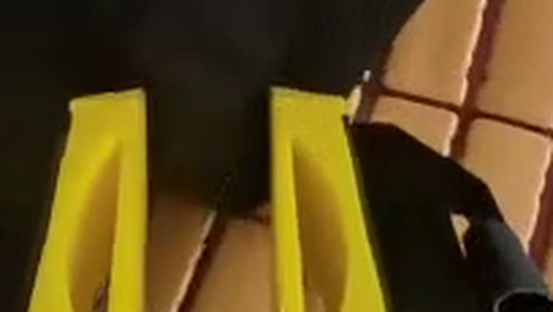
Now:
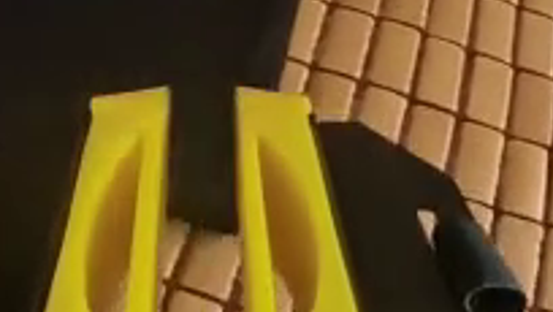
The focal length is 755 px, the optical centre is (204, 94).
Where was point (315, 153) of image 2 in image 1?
moved
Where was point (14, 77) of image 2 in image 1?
hidden
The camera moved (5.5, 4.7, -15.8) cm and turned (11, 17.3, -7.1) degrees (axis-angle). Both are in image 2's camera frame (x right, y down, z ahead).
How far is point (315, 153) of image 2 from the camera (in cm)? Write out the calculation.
In image 1: it moved, so can't triangulate
Depth by eye ≈ 10.1 cm
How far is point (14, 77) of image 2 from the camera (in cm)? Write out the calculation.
In image 1: hidden, so can't triangulate
Depth by eye ≈ 31.4 cm
